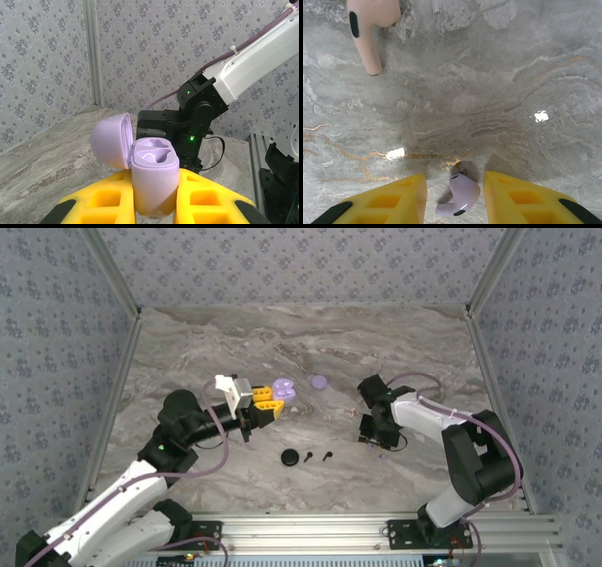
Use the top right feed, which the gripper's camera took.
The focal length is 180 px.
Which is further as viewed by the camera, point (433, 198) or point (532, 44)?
point (433, 198)

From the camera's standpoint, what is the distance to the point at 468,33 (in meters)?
0.070

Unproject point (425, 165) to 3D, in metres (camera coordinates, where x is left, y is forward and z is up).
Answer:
(0.014, 0.096, -0.028)

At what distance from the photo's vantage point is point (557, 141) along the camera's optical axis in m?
0.085

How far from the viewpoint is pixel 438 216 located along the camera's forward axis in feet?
0.361

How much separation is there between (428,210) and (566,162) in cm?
8.1

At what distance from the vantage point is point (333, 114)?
0.088 metres

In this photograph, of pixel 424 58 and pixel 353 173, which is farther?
pixel 353 173

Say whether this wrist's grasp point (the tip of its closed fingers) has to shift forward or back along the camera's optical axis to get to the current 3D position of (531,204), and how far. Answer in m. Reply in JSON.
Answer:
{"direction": "back", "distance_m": 0.033}

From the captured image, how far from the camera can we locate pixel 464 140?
88 millimetres

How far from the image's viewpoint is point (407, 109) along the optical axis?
84 millimetres

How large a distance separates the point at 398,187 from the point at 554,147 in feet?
0.240

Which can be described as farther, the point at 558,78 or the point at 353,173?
the point at 353,173

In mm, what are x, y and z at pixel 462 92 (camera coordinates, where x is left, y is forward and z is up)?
(-4, 79, 8)

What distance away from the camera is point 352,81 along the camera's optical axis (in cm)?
8.0

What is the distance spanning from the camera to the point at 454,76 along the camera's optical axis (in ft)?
0.250

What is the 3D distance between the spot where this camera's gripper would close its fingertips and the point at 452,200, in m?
0.019

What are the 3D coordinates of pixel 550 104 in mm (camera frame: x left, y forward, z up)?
(-42, 78, 3)

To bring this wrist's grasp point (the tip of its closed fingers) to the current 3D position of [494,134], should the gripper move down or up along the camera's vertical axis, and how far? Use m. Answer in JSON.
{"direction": "up", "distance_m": 0.025}

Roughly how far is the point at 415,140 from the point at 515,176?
2.14 inches

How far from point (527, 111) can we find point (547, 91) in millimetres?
11

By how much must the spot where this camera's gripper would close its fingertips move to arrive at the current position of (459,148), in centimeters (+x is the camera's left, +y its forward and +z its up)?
(-0.2, -0.3, 1.8)

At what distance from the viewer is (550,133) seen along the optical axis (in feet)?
0.274

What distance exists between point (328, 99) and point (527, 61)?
90mm

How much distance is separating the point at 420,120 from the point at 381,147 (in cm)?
2.7
